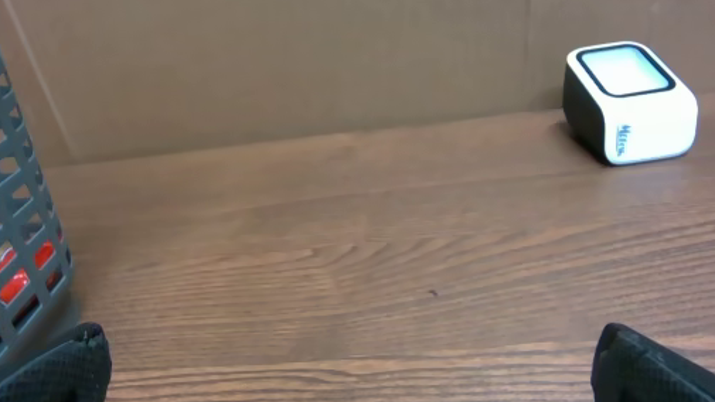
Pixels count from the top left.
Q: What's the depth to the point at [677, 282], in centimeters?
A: The z-distance from the camera to the point at [677, 282] is 33 centimeters.
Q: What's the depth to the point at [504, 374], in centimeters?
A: The z-distance from the camera to the point at [504, 374] is 28 centimeters.
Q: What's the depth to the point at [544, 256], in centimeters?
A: The z-distance from the camera to the point at [544, 256] is 37 centimeters.
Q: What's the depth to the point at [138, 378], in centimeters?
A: The z-distance from the camera to the point at [138, 378] is 31 centimeters.
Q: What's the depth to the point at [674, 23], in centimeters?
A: The z-distance from the camera to the point at [674, 23] is 55 centimeters.
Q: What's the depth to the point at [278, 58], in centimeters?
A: The z-distance from the camera to the point at [278, 58] is 60 centimeters.
